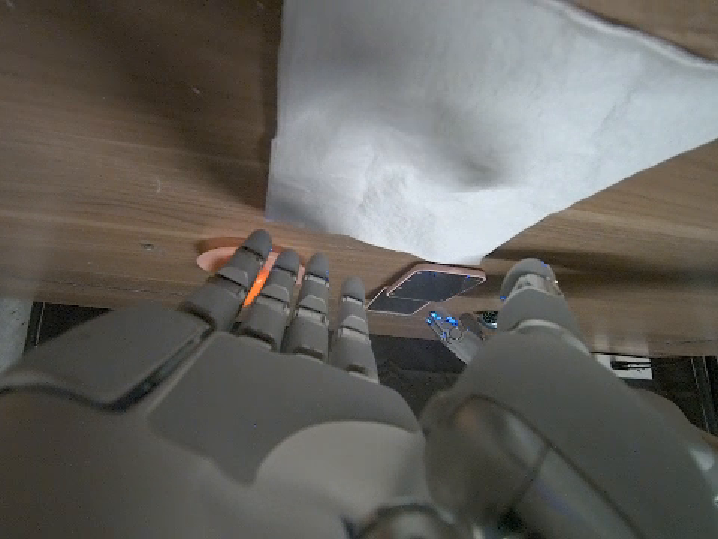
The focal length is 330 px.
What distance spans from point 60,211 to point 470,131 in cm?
26.7

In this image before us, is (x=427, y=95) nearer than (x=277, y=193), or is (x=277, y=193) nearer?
(x=427, y=95)

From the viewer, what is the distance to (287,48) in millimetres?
103

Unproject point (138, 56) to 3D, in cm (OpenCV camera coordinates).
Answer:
(-7.2, -6.4, 10.5)

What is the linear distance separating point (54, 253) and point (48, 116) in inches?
10.04

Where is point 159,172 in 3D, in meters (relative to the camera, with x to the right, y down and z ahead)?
(-0.106, -0.047, 0.170)

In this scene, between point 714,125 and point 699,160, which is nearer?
point 714,125

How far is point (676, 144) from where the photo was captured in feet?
0.449

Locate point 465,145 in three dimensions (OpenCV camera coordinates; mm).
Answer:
(44, -47, 144)

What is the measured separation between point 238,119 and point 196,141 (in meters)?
0.027

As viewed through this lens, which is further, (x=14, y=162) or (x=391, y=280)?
(x=391, y=280)

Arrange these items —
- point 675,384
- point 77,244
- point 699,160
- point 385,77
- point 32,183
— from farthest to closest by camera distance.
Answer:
point 675,384 → point 77,244 → point 32,183 → point 699,160 → point 385,77

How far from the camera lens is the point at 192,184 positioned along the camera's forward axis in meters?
0.181

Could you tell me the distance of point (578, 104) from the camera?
0.400 ft

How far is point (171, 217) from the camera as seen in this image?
0.222m

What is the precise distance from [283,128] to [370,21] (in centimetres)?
5.4

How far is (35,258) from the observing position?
1.083 feet

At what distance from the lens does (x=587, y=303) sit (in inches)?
15.64

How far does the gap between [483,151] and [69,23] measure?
0.150 meters

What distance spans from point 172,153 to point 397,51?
0.112m

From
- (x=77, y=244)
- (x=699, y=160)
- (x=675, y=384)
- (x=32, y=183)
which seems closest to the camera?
(x=699, y=160)

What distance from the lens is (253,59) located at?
4.19 inches

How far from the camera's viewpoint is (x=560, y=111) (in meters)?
0.126
